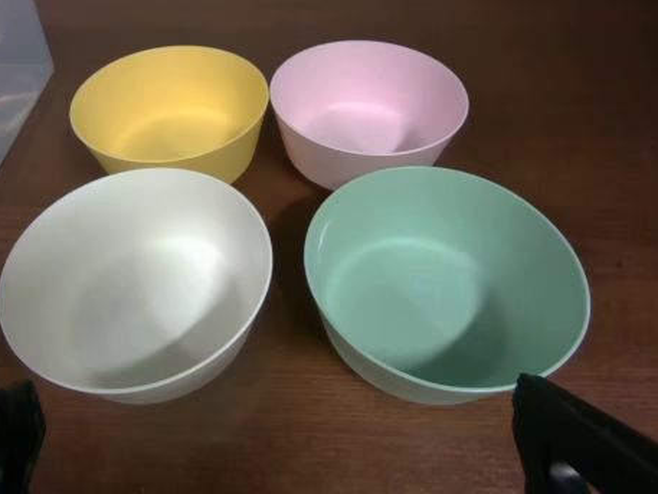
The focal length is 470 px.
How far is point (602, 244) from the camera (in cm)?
26.6
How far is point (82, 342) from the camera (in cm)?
23.3
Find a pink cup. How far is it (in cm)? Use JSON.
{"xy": [367, 98], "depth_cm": 33.9}
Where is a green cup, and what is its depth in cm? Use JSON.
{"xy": [448, 283], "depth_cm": 24.8}
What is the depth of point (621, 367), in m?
0.219
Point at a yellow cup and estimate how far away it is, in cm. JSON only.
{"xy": [166, 111], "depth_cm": 34.1}
